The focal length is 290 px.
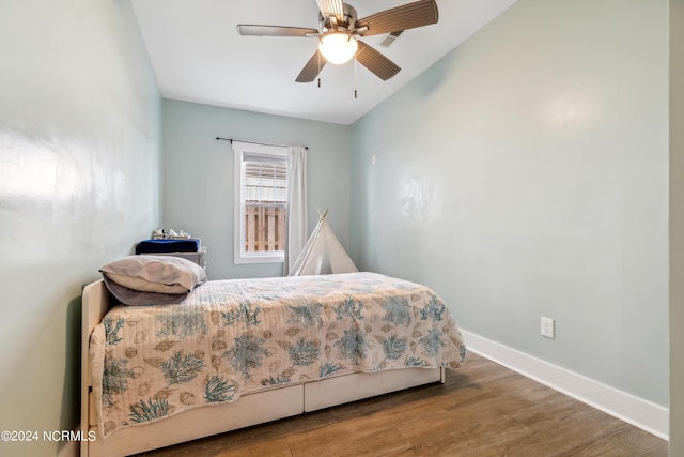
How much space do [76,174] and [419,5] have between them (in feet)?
6.21

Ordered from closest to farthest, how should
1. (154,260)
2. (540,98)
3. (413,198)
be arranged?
(154,260)
(540,98)
(413,198)

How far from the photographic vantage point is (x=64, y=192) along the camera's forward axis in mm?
1150

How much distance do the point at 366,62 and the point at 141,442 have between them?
260 centimetres

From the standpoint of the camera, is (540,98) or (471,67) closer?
(540,98)

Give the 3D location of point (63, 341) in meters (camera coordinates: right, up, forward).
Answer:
(-1.12, -0.45, 1.17)

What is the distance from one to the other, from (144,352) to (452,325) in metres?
1.71

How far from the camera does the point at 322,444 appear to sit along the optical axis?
1365mm

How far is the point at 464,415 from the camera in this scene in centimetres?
159

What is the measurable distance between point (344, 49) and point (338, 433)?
2.18 m

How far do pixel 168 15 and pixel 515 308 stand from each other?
11.2ft

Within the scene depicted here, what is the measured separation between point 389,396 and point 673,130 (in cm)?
175

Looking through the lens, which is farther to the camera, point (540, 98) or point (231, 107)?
point (231, 107)

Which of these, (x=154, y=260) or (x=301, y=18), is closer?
(x=154, y=260)

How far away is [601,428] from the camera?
149cm

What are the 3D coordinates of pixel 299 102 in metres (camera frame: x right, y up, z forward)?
(-0.53, 1.60, 3.71)

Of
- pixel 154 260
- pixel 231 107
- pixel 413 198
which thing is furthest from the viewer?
pixel 231 107

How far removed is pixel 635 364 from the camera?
1.54 meters

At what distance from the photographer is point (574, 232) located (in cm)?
180

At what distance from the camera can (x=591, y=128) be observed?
1.72 metres

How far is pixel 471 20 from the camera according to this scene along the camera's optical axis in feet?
7.57

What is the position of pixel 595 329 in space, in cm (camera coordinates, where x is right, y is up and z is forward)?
(147, -58, 170)

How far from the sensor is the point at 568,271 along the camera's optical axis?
183 centimetres
